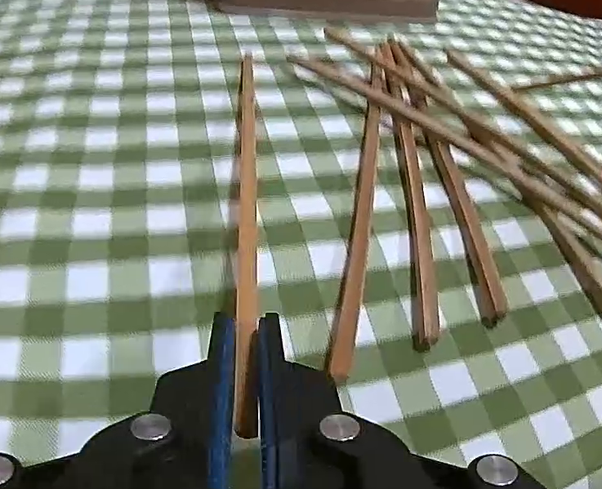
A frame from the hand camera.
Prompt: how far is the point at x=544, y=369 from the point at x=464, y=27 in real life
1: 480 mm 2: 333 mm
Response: 2

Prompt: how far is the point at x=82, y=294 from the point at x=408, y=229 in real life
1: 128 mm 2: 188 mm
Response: 1

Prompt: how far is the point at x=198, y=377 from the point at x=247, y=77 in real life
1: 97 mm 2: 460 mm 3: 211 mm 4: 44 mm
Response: 3

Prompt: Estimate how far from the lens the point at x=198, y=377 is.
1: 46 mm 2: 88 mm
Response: 2

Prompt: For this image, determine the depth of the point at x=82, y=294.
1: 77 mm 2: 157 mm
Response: 2

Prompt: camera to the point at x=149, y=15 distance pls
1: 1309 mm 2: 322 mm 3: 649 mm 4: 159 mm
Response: 2

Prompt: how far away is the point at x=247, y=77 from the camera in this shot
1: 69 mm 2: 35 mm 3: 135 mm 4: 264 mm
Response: 4

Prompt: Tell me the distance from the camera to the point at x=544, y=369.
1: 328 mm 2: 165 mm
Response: 2

